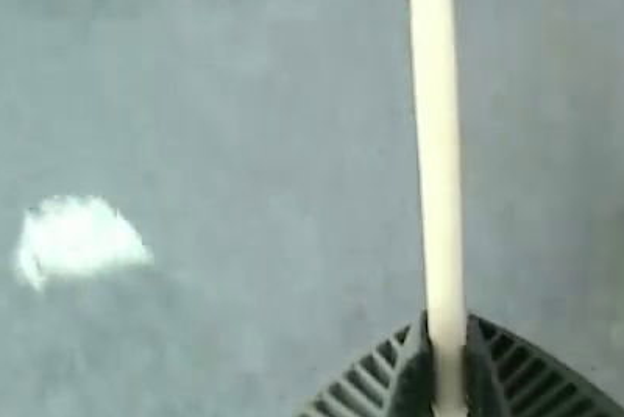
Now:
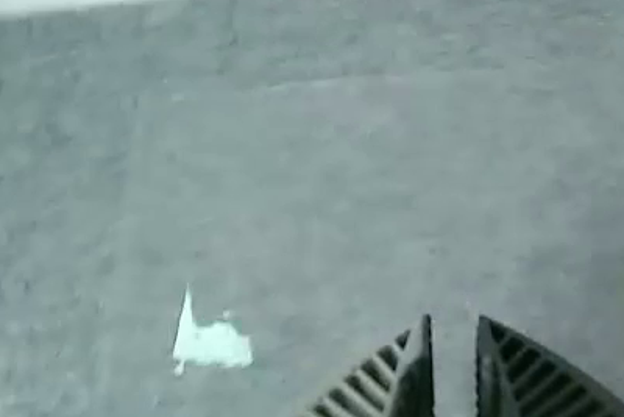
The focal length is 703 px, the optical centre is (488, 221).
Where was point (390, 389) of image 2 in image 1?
on the gripper
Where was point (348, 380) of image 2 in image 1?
on the gripper
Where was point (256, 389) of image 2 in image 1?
[126, 411]
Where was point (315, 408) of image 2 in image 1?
on the gripper
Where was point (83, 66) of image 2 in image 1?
out of view
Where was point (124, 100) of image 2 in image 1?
out of view
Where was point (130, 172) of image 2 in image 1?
out of view
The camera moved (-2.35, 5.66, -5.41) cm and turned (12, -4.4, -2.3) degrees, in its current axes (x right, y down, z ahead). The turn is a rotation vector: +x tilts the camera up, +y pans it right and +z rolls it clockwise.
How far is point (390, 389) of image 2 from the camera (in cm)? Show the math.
Match in image 1: it moves with the camera, so can't triangulate
Depth ≈ 10.7 cm
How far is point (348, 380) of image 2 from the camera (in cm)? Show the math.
Match in image 1: it moves with the camera, so can't triangulate
Depth ≈ 10.9 cm
